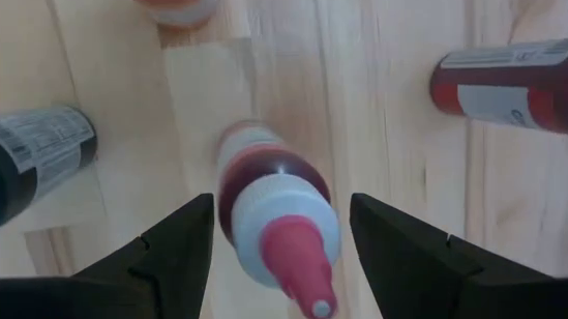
(1) Determine the left-right offset of the pink-capped bottle at (275,213) from the fingertips.
Solution: 0.004 m to the left, approximately.
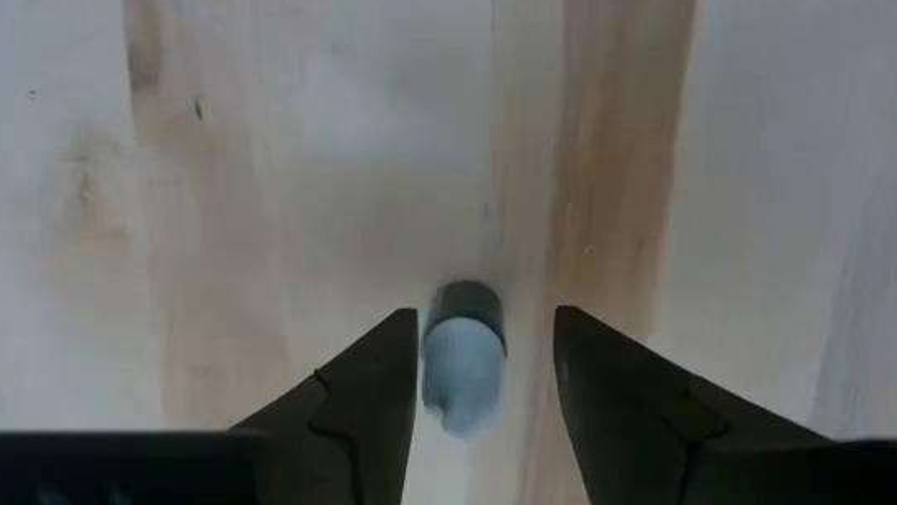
(2) Determine the left-right offset of the white cap at (464,372) from the fingertips.
Solution: 0.006 m to the left, approximately.
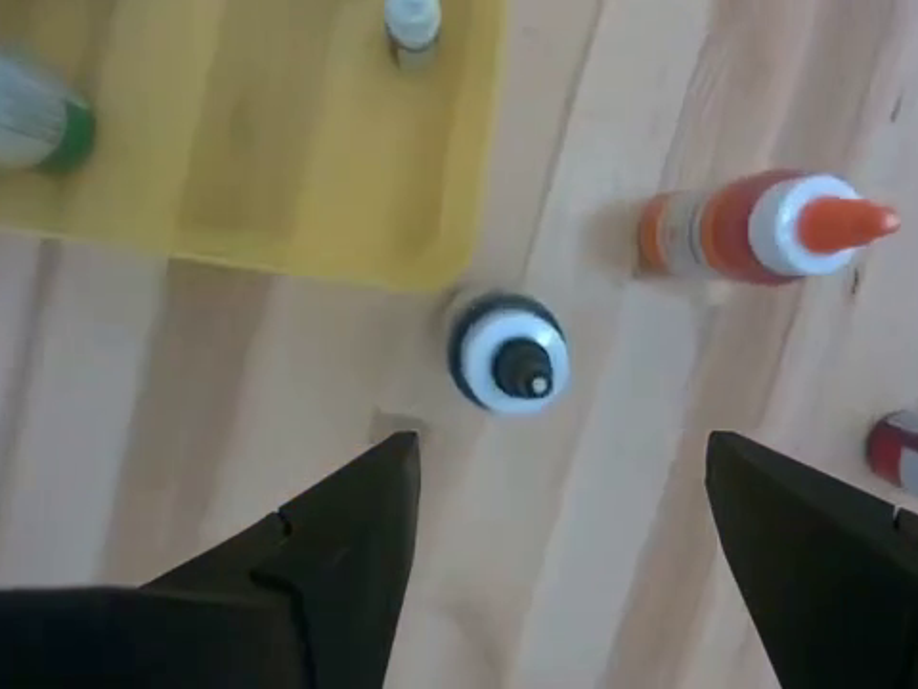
(3) Determine the left-right offset of the black-capped bottle at (507,355) from the fingertips.
Solution: 0.010 m to the left, approximately.
